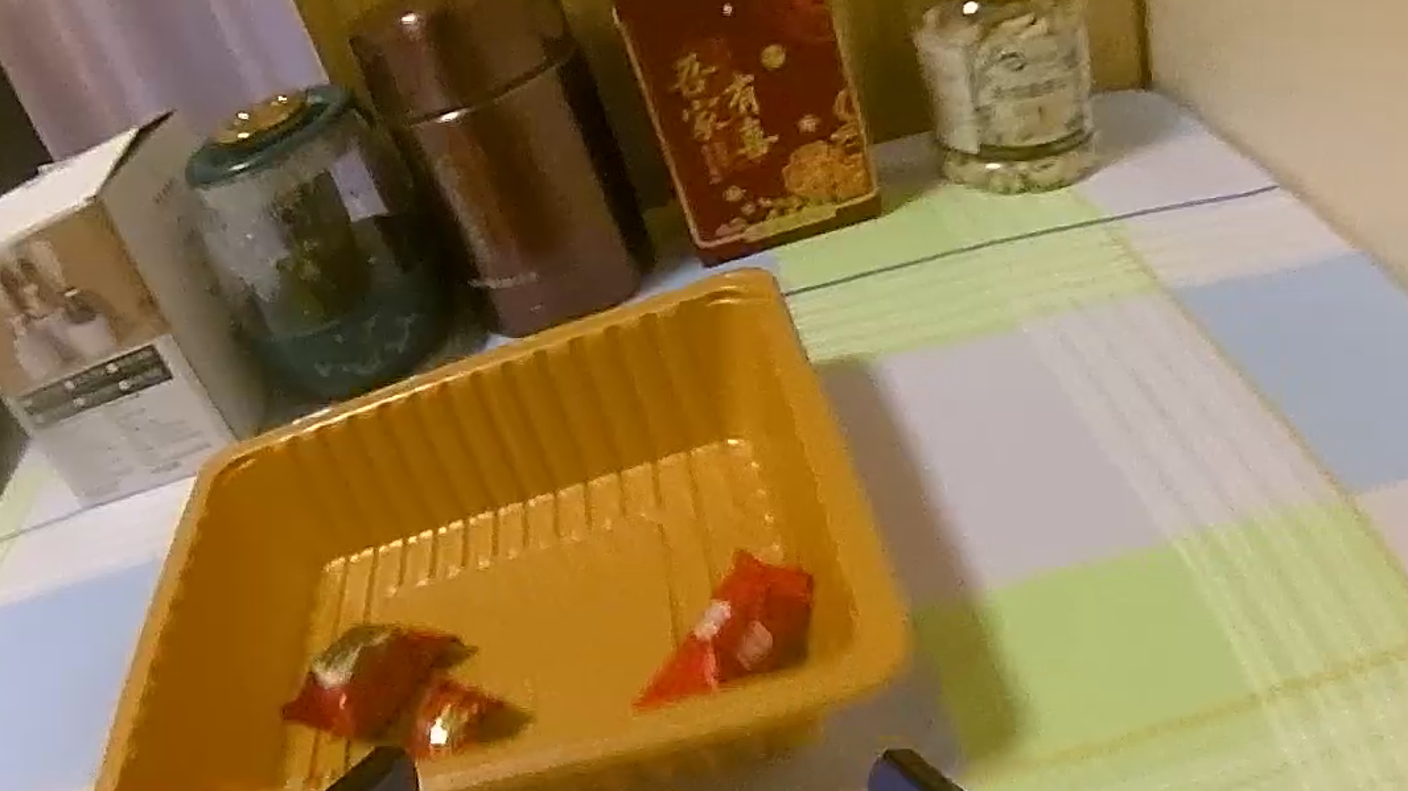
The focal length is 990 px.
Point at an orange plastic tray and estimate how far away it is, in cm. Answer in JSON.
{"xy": [547, 501], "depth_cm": 43.1}
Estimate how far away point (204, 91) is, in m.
1.27
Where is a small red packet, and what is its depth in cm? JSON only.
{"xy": [458, 715], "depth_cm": 33.4}
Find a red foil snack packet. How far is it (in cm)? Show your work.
Location: (363, 679)
Edges: (331, 644), (403, 707)
Size in pixels = sqrt((403 - 331)**2 + (707 - 644)**2) = 96 px
Actual size ~ 3.6 cm
Distance from the camera = focal length * actual size / size in pixels = 990 * 3.6 / 96 = 37.1 cm
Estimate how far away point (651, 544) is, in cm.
39.4
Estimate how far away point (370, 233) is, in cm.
49.1
